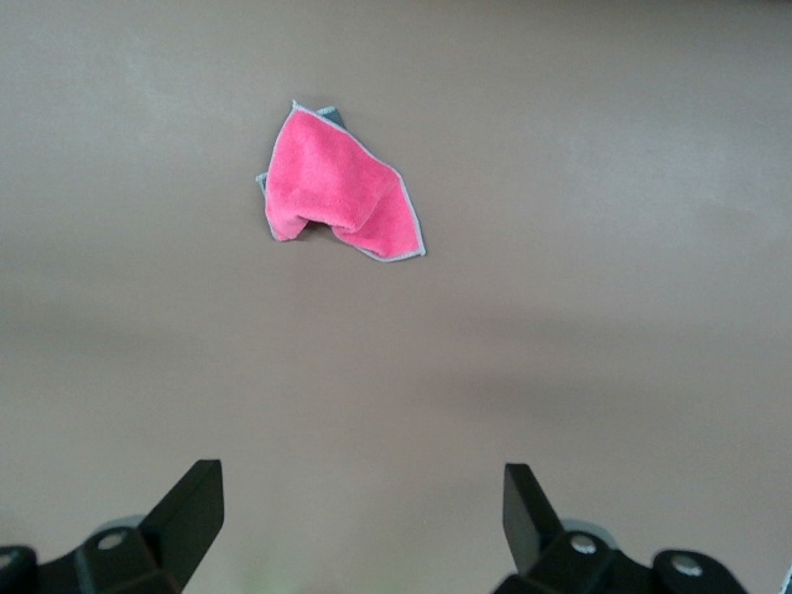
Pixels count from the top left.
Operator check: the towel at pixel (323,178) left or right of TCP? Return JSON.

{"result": "left"}

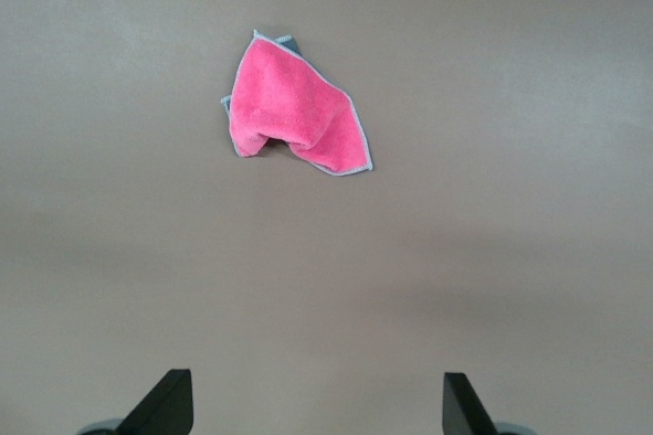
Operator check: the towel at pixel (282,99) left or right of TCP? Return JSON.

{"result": "left"}

